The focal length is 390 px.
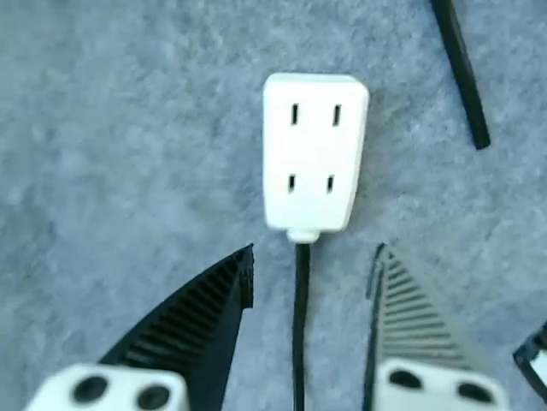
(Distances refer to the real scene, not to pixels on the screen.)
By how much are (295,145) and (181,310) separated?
5.6 cm

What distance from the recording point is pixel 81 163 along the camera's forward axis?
5.55 inches

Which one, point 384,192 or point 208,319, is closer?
point 208,319

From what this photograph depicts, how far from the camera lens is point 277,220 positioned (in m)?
0.129

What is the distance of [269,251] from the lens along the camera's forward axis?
6.13 inches

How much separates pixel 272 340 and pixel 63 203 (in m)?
0.104

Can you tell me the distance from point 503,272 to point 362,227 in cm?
6.3

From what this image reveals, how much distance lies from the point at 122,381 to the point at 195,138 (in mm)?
85

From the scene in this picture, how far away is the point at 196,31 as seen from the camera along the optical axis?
121mm

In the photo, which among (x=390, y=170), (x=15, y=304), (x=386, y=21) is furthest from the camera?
(x=15, y=304)

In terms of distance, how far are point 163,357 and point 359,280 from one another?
0.098 m

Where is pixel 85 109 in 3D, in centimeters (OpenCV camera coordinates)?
(-6.4, -3.3, 13.3)

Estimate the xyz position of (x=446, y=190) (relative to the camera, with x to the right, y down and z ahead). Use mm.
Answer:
(64, -6, 144)

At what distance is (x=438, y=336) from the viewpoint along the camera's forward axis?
87mm

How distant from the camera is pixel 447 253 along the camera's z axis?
0.155 metres

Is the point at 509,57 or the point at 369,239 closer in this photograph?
the point at 509,57

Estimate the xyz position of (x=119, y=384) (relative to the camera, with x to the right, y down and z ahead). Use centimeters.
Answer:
(-2.9, 3.3, 7.2)

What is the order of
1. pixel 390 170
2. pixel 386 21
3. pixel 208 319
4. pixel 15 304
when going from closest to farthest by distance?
pixel 208 319, pixel 386 21, pixel 390 170, pixel 15 304

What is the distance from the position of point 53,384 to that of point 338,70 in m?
0.113

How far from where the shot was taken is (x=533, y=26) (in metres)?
0.119

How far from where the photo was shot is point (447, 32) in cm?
11.8

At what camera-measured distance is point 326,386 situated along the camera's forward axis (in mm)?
188
